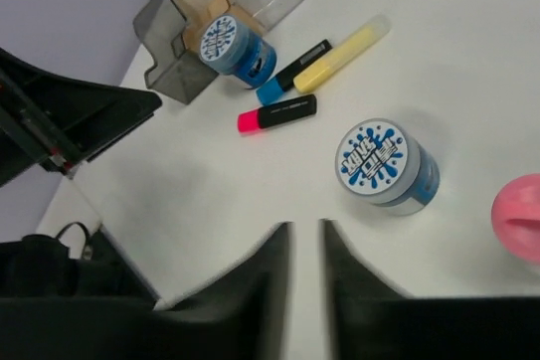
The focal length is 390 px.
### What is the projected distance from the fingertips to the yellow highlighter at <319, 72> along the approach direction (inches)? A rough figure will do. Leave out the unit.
11

